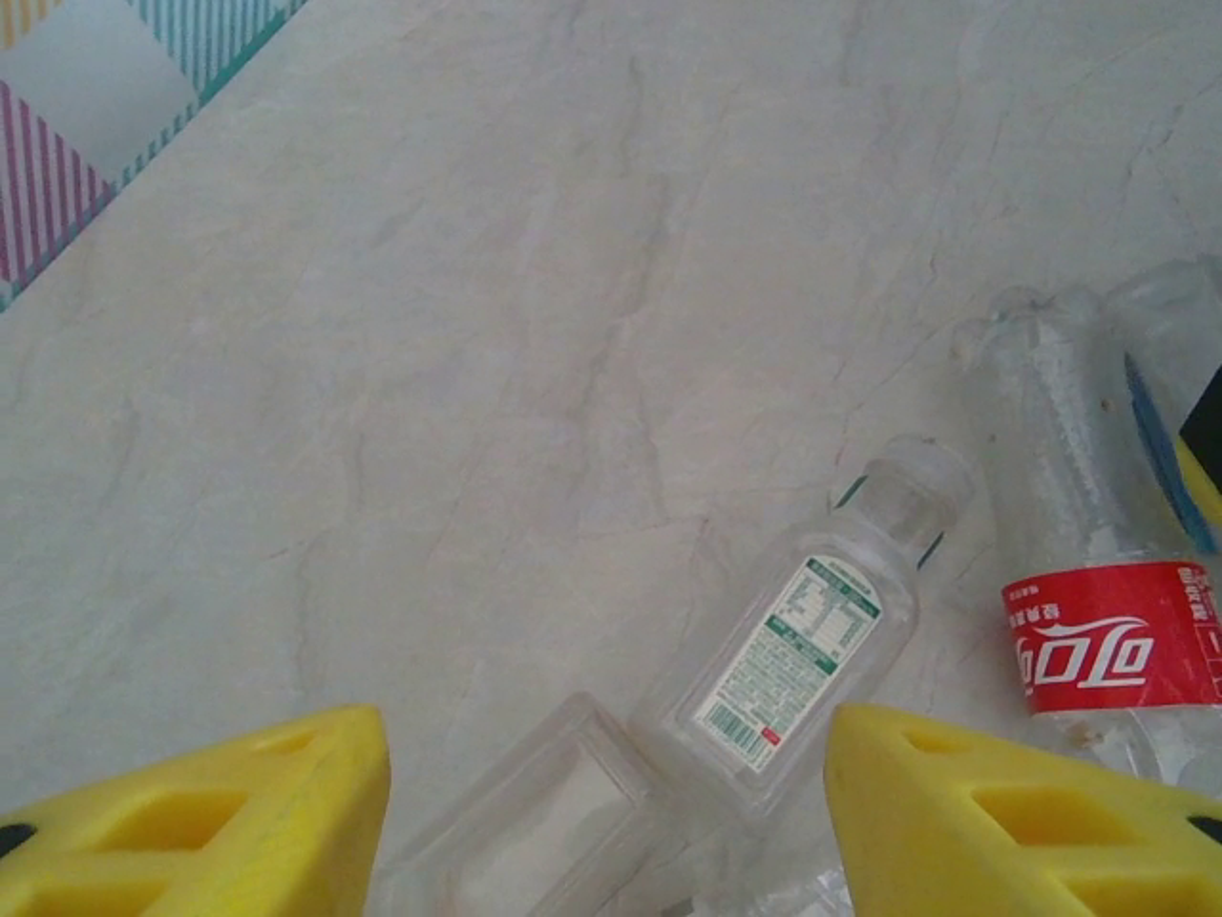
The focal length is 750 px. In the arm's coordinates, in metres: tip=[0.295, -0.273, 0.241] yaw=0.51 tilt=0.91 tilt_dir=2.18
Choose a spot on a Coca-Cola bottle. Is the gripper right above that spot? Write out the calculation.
Coca-Cola bottle: at (1096, 650)
Spot straight below the gripper: (679, 796)
Error right in the image ≈ 0.140 m
Error up in the image ≈ 0.040 m
Image right, in the arm's axes = (cos(yaw), sin(yaw)) = (cos(0.51), sin(0.51)) = (0.873, 0.488)
Image up, in the arm's axes = (-sin(yaw), cos(yaw)) = (-0.488, 0.873)
Move = error right * image right + error up * image up = 0.140 * (0.873, 0.488) + 0.040 * (-0.488, 0.873) = (0.103, 0.103) m
New position = tip + move = (0.295, -0.273) + (0.103, 0.103) = (0.398, -0.170) m
Distance to move = sqrt(0.103^2 + 0.103^2) = 0.146 m
Lined up (within 0.02 m)? 0.146 >= 0.02, so no
